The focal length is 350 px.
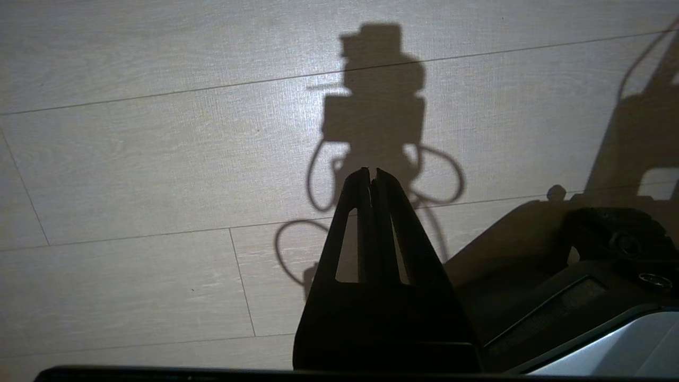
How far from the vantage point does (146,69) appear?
1.453 feet

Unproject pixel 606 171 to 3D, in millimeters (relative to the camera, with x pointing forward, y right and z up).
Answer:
(473, 367, 31)

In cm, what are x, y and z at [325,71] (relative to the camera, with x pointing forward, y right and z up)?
(43.9, -1.8, 15.6)

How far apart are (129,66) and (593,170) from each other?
636 millimetres

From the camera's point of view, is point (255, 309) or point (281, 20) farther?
point (255, 309)

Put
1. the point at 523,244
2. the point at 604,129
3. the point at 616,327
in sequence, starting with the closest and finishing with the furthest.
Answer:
1. the point at 616,327
2. the point at 604,129
3. the point at 523,244

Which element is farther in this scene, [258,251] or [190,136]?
[258,251]

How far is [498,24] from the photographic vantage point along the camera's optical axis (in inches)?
16.44

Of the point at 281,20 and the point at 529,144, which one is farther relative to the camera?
the point at 529,144

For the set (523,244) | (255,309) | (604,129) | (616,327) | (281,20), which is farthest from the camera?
(255,309)

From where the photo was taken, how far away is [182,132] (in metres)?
0.47

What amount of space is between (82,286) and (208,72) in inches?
16.06

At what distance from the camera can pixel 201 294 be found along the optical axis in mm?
548

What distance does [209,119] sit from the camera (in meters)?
0.46

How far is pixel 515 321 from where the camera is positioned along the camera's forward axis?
12.86 inches

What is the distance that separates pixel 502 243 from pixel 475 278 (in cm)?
6.8

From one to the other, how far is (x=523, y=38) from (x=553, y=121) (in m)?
0.12

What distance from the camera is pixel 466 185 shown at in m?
0.48

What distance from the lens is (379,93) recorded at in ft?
1.47

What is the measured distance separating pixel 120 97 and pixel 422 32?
1.312ft

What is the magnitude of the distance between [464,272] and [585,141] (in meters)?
0.24

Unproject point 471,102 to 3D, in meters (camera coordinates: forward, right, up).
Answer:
(0.448, 0.170, 0.119)

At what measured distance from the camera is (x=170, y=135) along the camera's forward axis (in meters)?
0.47
